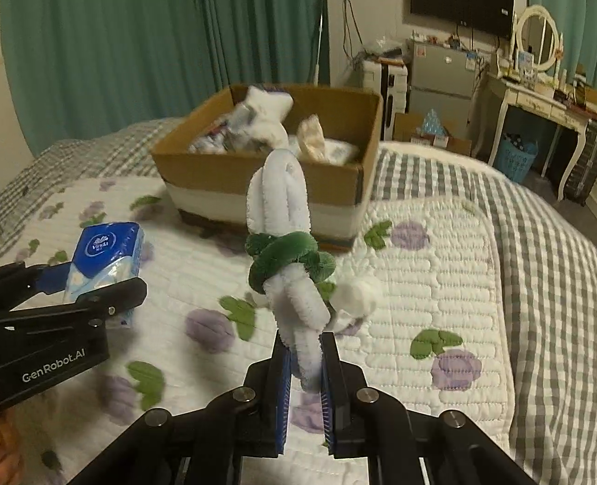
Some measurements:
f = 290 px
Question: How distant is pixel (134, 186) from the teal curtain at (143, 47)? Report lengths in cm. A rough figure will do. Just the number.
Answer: 138

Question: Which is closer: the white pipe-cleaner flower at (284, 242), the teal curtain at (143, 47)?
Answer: white pipe-cleaner flower

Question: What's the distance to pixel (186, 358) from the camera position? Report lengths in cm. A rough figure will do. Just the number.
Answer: 20

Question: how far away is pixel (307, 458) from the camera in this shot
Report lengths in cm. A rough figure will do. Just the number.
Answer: 15

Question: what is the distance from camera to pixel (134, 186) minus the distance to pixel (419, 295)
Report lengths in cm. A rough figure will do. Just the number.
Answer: 14

